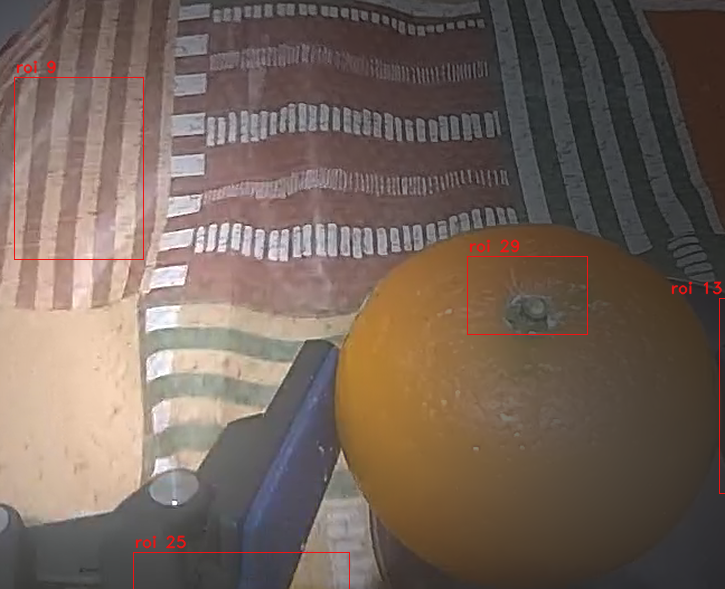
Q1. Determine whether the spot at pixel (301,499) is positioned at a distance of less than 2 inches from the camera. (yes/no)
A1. No.

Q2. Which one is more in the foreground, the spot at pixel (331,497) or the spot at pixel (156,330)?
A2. spot at pixel (331,497)

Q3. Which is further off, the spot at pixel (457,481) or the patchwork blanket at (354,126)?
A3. patchwork blanket at (354,126)

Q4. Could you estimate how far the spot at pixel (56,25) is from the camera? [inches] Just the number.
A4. 15.7

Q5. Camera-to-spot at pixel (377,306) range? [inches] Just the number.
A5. 4.4

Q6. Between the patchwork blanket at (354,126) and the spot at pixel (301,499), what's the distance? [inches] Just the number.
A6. 11.8

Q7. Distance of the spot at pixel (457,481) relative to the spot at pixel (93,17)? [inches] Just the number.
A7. 15.7

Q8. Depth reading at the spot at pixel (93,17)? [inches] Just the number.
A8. 15.2

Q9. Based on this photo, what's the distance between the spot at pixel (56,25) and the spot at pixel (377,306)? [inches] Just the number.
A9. 15.5

